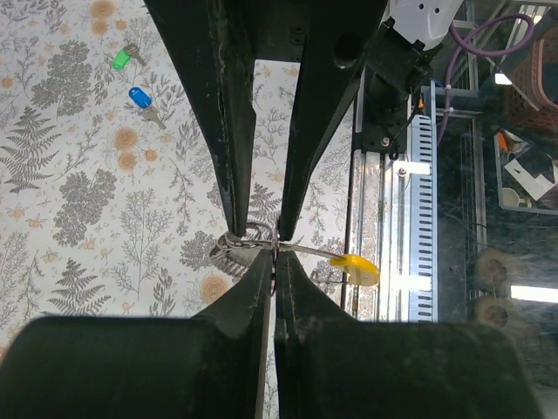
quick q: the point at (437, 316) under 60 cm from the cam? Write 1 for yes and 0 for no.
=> 1
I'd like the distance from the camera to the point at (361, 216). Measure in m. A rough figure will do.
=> Approximately 0.51 m
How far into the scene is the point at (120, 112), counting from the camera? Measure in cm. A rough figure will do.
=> Approximately 57 cm
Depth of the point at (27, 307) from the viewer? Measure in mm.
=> Approximately 482 mm
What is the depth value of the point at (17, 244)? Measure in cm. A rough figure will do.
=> Approximately 51 cm
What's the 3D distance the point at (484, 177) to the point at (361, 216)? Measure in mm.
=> Approximately 207 mm
